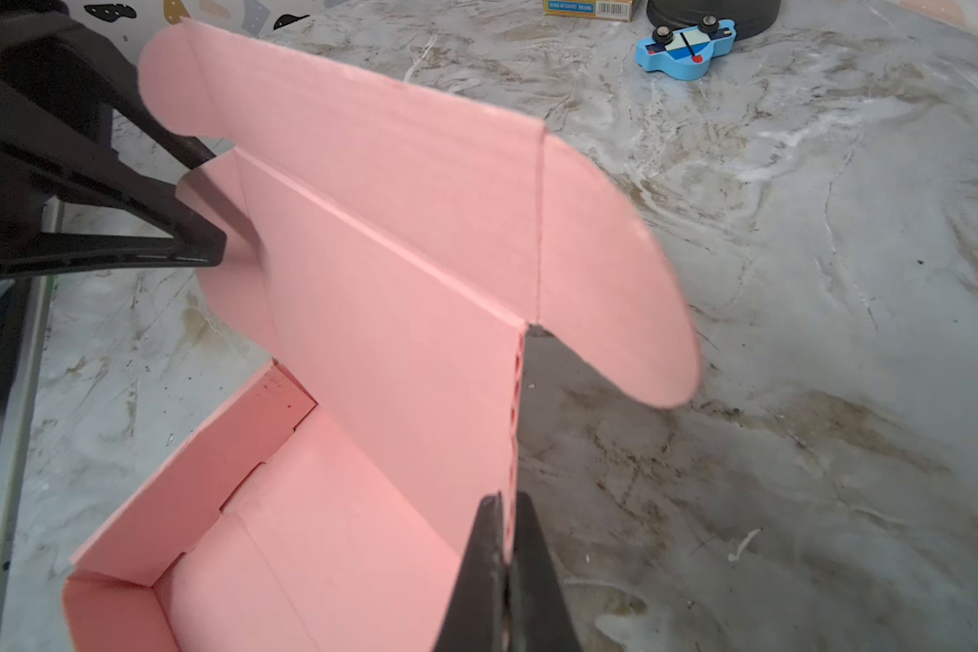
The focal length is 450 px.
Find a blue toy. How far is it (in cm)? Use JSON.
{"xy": [681, 51], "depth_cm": 35.8}
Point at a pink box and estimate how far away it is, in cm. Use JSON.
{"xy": [425, 228], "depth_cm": 10.2}
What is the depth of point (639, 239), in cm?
6.6
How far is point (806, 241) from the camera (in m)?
0.264
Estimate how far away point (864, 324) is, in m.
0.231
